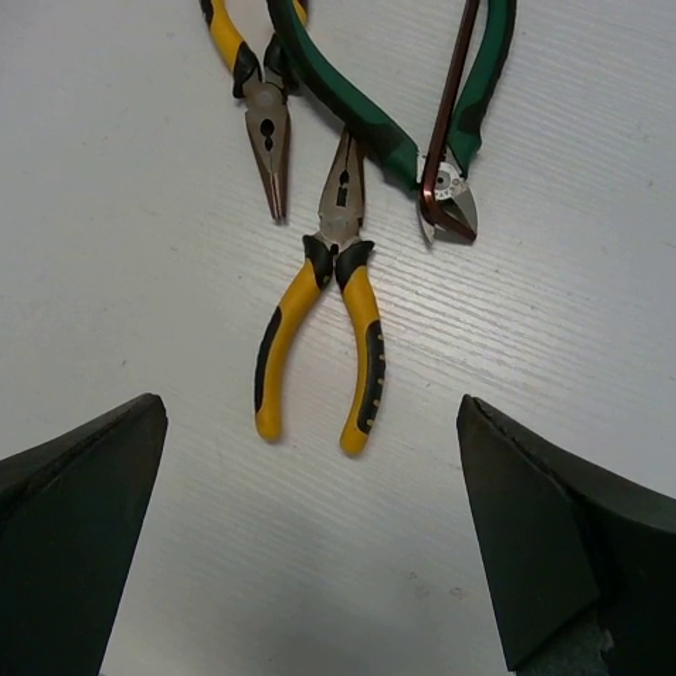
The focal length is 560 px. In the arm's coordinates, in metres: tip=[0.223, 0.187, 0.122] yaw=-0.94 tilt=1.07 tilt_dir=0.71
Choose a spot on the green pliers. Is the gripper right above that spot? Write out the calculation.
Green pliers: pixel (435, 176)
Where the gripper would land: (349, 425)
Offset right in the picture ≈ 0.039 m
Offset up in the picture ≈ 0.111 m
Picture right, in the arm's axes = (cos(yaw), sin(yaw)) = (cos(-0.94), sin(-0.94)) = (0.590, -0.808)
Picture up, in the arm's axes = (-sin(yaw), cos(yaw)) = (0.808, 0.590)
Move = offset right × picture right + offset up × picture up = 0.039 × (0.590, -0.808) + 0.111 × (0.808, 0.590) = (0.113, 0.034) m
Target = tip + move = (0.223, 0.187) + (0.113, 0.034) = (0.336, 0.221) m
Distance to move = √(0.113² + 0.034²) = 0.118 m
Lined up (within 0.02 m)? 0.118 ≥ 0.02, so no
